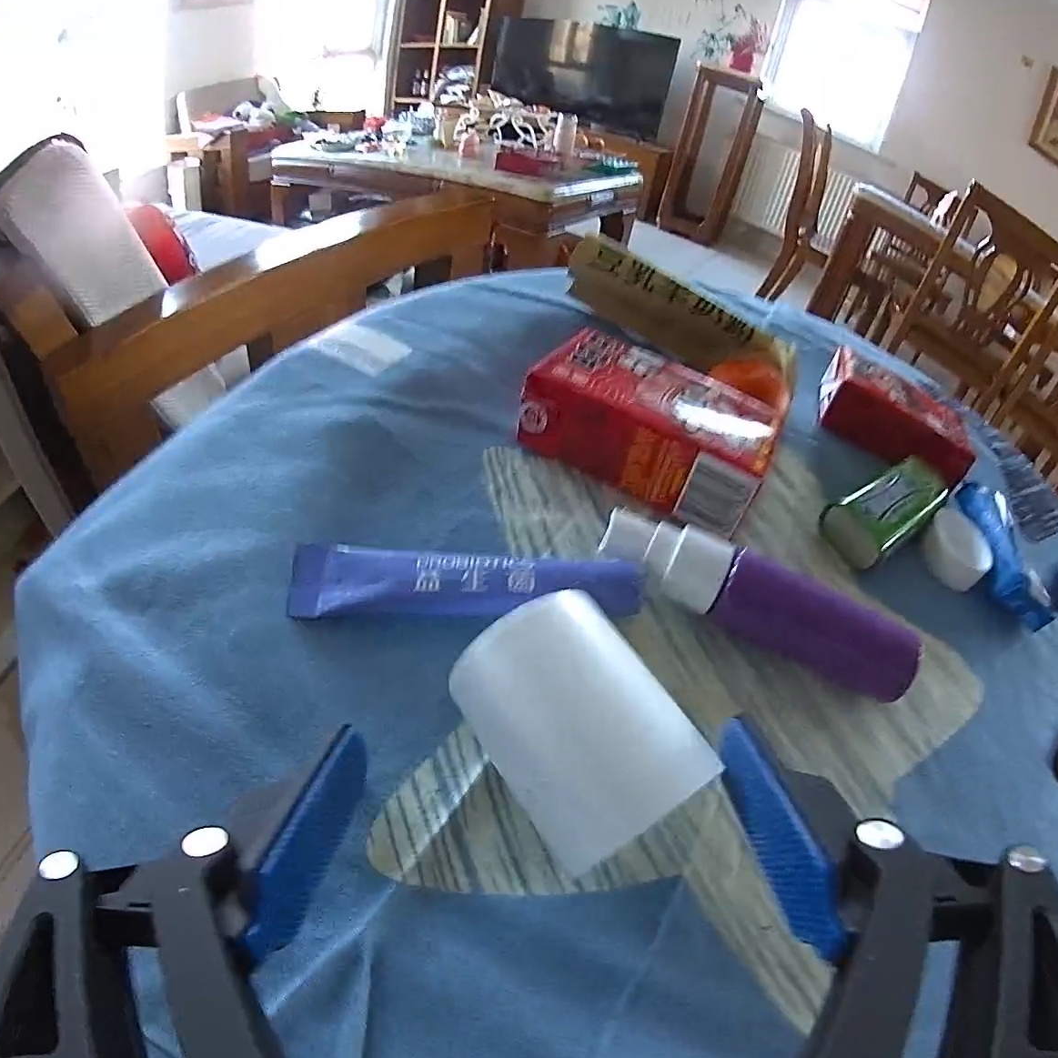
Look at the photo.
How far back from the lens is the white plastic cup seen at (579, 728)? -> 10.0 centimetres
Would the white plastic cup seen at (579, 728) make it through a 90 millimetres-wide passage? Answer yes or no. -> yes
